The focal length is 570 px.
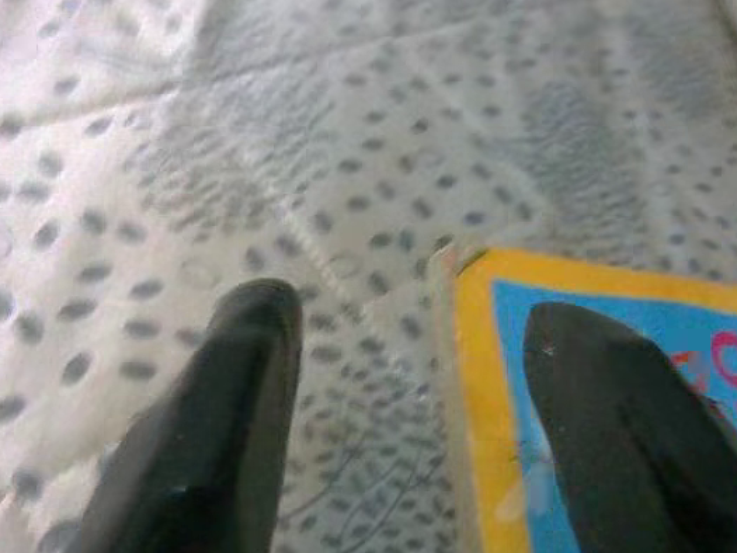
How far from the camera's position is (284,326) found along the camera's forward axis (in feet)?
0.292

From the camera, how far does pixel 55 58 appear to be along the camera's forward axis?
0.191 metres

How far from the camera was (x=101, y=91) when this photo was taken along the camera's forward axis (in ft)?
0.623

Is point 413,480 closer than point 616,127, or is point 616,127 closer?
point 413,480

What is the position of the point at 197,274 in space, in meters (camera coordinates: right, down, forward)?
(-0.050, -0.001, 0.168)

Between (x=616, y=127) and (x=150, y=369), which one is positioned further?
(x=616, y=127)

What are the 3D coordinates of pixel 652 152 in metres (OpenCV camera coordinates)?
(0.139, -0.061, 0.276)

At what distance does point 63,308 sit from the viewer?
15.2 cm

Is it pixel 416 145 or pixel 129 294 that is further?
pixel 416 145

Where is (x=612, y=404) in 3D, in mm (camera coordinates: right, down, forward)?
(31, 16, 72)

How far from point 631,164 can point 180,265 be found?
0.685ft

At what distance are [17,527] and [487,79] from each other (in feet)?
0.773

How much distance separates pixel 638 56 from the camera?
315 millimetres

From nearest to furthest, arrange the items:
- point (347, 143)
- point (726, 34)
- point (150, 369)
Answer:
point (150, 369)
point (347, 143)
point (726, 34)

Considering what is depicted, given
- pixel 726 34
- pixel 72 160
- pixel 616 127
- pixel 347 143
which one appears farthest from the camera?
pixel 726 34

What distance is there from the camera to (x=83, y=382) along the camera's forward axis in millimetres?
144

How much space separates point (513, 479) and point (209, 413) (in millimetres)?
121

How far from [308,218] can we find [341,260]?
0.061ft

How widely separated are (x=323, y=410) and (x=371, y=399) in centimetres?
1.5

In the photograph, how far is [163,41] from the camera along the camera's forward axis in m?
0.209

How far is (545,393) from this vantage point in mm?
98

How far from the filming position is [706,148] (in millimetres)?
293

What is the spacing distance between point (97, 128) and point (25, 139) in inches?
0.80
